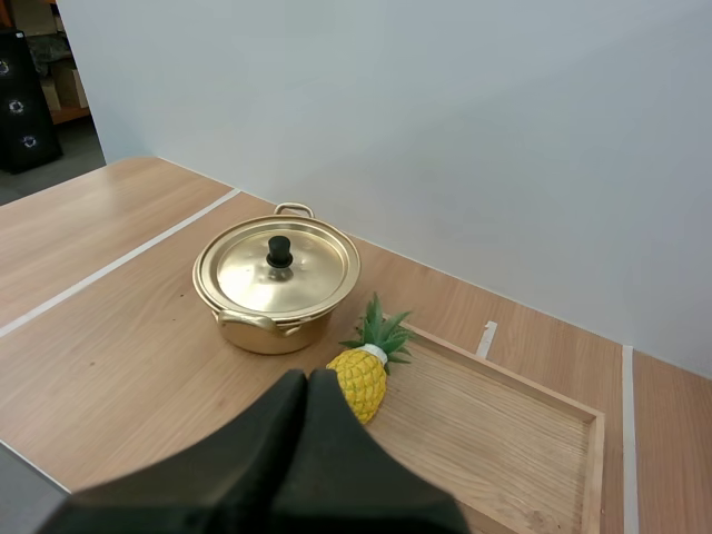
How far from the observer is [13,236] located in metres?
0.557

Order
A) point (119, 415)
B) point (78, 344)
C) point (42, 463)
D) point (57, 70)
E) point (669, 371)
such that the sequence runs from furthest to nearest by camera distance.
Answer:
point (57, 70) > point (669, 371) > point (78, 344) > point (119, 415) > point (42, 463)

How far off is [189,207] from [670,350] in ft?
2.246

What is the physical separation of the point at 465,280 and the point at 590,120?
25.6 centimetres

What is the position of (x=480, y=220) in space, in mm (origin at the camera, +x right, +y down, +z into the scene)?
(154, -64, 548)

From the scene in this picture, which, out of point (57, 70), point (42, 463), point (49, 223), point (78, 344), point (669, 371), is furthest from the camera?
point (57, 70)

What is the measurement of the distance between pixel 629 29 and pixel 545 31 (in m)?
0.069

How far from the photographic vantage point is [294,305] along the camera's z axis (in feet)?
1.386

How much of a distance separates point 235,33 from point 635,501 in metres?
0.689

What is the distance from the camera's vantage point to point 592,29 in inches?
15.41

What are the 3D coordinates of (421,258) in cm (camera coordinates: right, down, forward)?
(9.0, -1.8, 62.4)

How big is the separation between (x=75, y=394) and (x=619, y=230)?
58.2 cm

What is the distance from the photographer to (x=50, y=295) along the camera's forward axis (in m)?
0.487

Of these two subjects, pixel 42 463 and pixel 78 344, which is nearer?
pixel 42 463

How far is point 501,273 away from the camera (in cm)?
57.4

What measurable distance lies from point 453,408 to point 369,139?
34.3cm

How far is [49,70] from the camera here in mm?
2262

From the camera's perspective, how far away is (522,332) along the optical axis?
0.541 m

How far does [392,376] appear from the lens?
0.452 meters

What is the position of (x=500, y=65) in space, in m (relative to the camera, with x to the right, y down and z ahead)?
(0.146, -0.213, 0.442)

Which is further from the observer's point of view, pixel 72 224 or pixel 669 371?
pixel 72 224

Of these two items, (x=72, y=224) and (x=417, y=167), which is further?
(x=72, y=224)

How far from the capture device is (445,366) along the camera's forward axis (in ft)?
1.545
